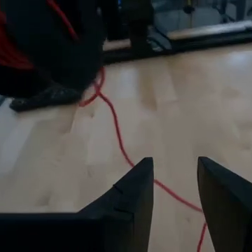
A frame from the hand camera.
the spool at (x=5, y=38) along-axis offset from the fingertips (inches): 0.6
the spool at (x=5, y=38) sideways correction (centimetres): left: 7.8
